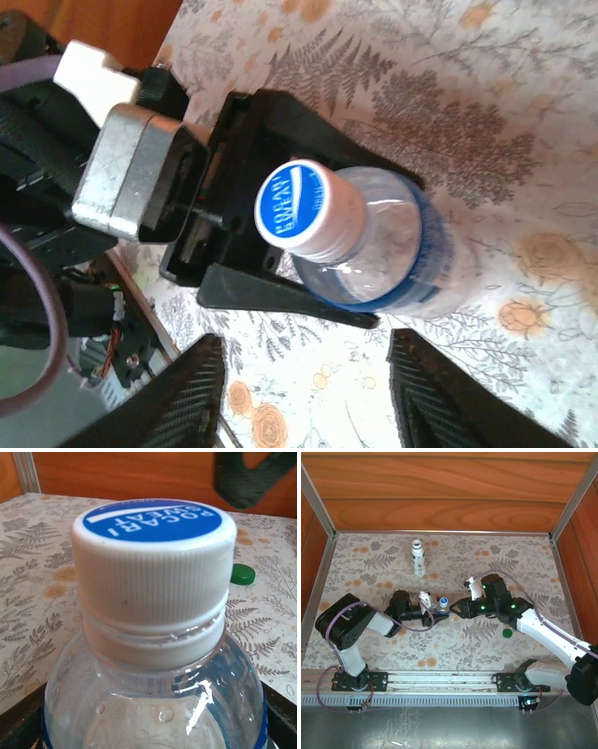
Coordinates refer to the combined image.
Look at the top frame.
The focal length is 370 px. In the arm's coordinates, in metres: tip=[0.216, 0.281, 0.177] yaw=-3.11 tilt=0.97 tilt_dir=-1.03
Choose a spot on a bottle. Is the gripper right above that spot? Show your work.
Bottle: pixel (392, 252)
Where the gripper would land: (464, 349)
Gap right in the image ≈ 0.009 m (as if seen from straight overhead; perspective puts the point's pixel left of the landing spot)
Gap up in the image ≈ 0.034 m
Image right, in the arm's axes = (cos(yaw), sin(yaw)) = (cos(-3.11), sin(-3.11)) = (-1.000, -0.032)
Image up, in the arm's axes = (-sin(yaw), cos(yaw)) = (0.032, -1.000)
Move = gap right × image right + gap up × image up = 0.009 × (-1.000, -0.032) + 0.034 × (0.032, -1.000) = (-0.008, -0.034) m
Target = tip + move = (0.216, 0.281) + (-0.008, -0.034) = (0.208, 0.247) m
Length of the move = √((-0.008)² + (-0.034)²) = 0.035 m
Lined up (within 0.02 m)? 0.035 ≥ 0.02, so no
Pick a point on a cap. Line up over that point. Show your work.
Cap: pixel (297, 211)
Where the gripper would land: (464, 349)
Gap right in the image ≈ -0.004 m
Gap up in the image ≈ 0.040 m
Image right, in the arm's axes = (cos(yaw), sin(yaw)) = (cos(-3.11), sin(-3.11)) = (-1.000, -0.032)
Image up, in the arm's axes = (-sin(yaw), cos(yaw)) = (0.032, -1.000)
Move = gap right × image right + gap up × image up = -0.004 × (-1.000, -0.032) + 0.040 × (0.032, -1.000) = (0.005, -0.040) m
Target = tip + move = (0.216, 0.281) + (0.005, -0.040) = (0.221, 0.241) m
Length of the move = √(0.005² + (-0.040)²) = 0.040 m
Lined up to begin with (within 0.02 m)? 0.040 ≥ 0.02, so no
